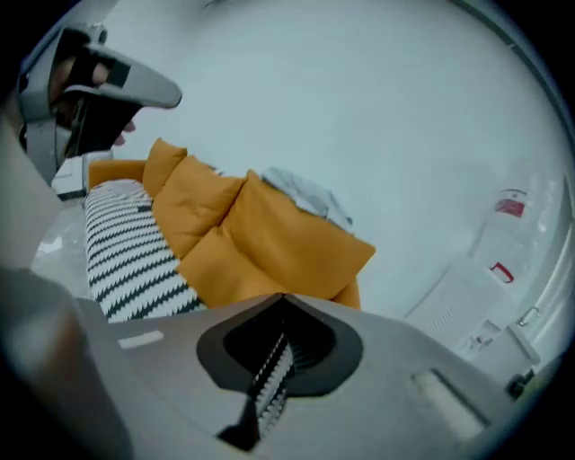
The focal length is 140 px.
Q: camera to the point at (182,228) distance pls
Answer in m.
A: 0.416 metres.
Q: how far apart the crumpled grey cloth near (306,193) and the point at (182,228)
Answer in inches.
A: 18.1 inches.
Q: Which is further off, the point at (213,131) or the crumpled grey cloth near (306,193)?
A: The point at (213,131).
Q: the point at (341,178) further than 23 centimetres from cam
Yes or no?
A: Yes.
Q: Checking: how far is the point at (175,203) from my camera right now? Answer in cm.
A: 45.8 centimetres.
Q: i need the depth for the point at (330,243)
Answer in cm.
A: 38.5 centimetres.
